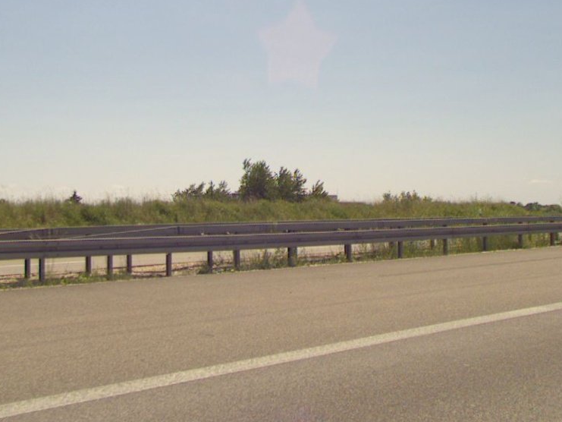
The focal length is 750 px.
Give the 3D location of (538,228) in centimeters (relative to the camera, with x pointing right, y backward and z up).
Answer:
(801, -2396, -49)

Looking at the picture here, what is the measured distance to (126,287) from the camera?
39.2ft

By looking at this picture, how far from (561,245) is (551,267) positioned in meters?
7.19

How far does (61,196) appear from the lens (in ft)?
101

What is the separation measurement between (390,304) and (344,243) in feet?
28.6

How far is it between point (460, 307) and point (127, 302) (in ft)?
14.7

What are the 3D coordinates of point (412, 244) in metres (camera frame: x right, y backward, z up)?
(3.69, -21.54, -0.89)

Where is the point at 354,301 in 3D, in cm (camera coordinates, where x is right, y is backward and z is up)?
(101, -1056, -121)

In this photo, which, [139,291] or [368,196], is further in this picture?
[368,196]

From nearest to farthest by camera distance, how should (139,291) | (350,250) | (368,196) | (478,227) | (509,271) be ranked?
1. (139,291)
2. (509,271)
3. (350,250)
4. (478,227)
5. (368,196)

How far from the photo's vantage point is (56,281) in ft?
41.8

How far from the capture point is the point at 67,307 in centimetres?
993

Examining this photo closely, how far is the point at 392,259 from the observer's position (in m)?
17.6

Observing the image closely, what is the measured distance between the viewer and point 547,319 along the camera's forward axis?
9.26 m

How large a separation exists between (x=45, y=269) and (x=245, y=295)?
6.48 meters

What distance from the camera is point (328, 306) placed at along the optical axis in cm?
1008

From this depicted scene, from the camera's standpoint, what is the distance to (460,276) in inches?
549

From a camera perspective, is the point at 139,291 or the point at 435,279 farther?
the point at 435,279

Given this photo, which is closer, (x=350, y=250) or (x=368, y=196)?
(x=350, y=250)

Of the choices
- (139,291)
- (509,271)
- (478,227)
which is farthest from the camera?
(478,227)

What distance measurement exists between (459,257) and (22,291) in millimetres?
10562

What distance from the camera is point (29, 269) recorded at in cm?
1411

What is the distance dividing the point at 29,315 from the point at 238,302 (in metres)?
2.79
